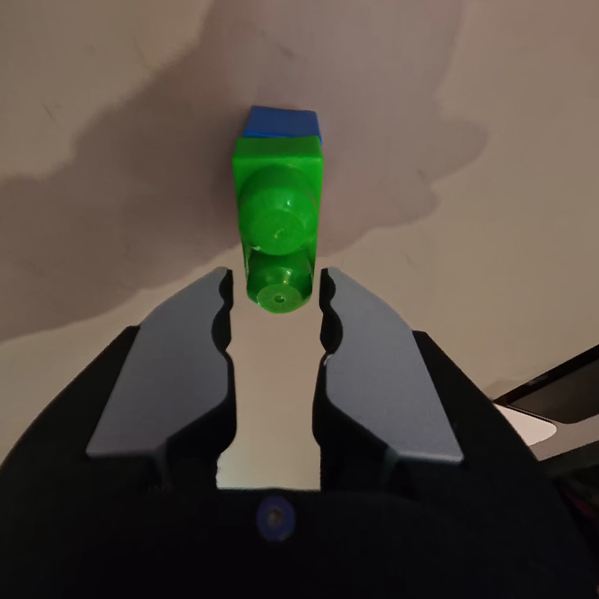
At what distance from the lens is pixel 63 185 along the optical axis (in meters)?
0.168

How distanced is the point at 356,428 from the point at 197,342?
0.150 feet

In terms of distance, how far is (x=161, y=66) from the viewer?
134mm

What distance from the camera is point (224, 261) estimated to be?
8.20 inches

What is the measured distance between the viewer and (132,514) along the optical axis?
4.8 cm

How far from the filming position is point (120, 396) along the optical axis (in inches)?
2.74

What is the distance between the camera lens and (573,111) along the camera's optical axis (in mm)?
155

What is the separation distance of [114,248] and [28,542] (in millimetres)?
184

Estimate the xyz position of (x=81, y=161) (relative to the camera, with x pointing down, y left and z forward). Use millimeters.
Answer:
(-73, 115, 160)

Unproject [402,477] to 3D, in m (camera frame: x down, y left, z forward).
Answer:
(0.034, -0.019, 0.064)

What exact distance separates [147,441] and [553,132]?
0.210 m

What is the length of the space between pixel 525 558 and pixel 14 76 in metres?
0.228

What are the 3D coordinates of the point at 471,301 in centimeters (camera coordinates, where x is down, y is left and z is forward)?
(0.1, -12.1, 24.0)

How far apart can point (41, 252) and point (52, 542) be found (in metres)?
0.212

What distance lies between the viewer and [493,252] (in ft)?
0.689

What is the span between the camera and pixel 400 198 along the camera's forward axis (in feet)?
0.598

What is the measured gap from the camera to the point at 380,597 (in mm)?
43

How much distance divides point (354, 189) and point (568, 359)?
25.2cm
